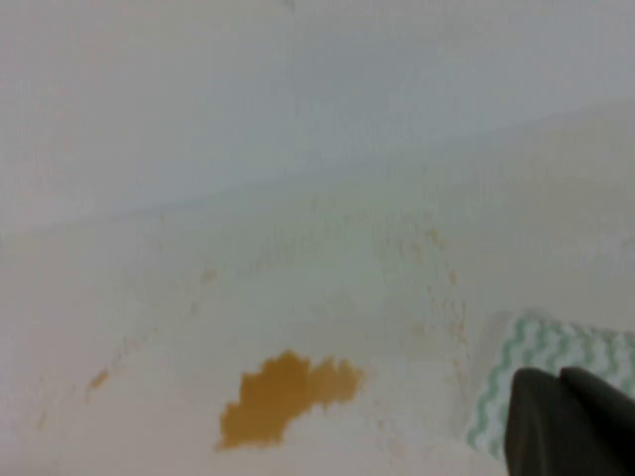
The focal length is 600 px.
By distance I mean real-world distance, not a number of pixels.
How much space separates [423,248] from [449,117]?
0.14 metres

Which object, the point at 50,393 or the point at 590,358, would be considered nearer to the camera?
the point at 590,358

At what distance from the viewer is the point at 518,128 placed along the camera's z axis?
1.796ft

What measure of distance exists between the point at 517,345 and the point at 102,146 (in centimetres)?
45.8

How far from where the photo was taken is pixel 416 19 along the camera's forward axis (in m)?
0.49

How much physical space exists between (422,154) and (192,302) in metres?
0.26

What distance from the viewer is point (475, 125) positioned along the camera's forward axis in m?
0.56

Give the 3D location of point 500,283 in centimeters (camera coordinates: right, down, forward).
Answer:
(14.2, 2.8, 44.7)

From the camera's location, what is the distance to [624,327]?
391 mm

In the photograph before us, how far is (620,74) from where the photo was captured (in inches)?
19.81

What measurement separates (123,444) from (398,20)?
0.41 metres

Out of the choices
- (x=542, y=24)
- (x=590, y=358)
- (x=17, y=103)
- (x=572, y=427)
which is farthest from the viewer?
(x=17, y=103)

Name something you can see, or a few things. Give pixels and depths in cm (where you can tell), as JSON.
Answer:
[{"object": "orange-brown spill", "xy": [283, 396], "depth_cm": 46.0}, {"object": "white table", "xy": [150, 298], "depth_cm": 59.1}, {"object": "pale wall", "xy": [299, 89], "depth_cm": 55.1}, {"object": "white cloth", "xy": [526, 360]}]

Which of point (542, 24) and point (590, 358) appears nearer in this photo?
point (590, 358)

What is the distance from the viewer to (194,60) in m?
0.54

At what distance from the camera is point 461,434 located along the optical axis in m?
0.39

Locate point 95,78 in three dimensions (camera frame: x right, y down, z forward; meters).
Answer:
(-0.200, -0.156, 0.566)

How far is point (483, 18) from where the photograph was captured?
0.48 m
